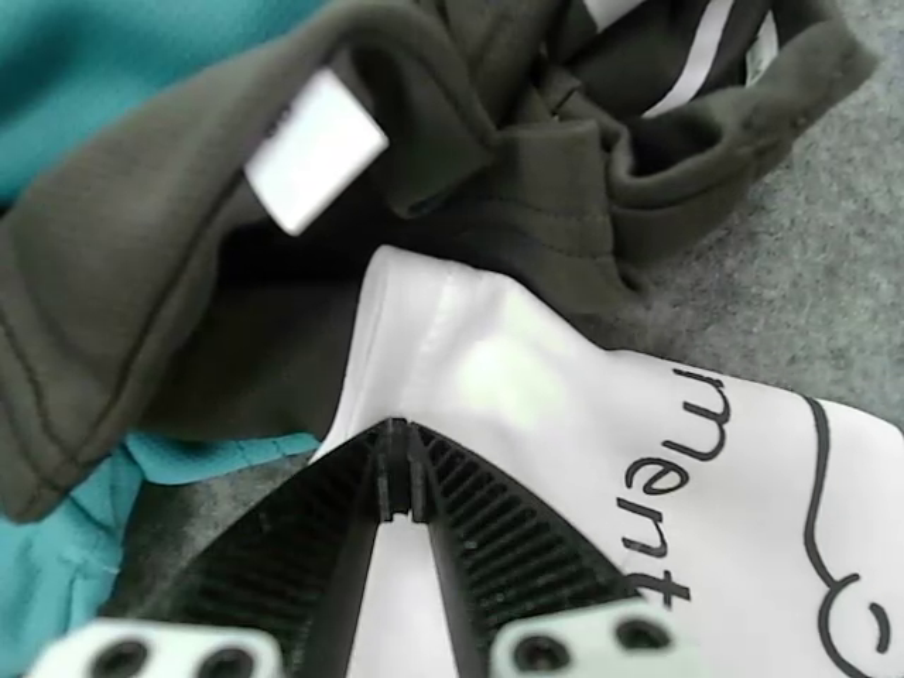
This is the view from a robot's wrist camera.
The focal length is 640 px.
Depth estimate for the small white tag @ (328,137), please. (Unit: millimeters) About 73 millimeters.
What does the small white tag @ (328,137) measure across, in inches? About 0.6 inches.
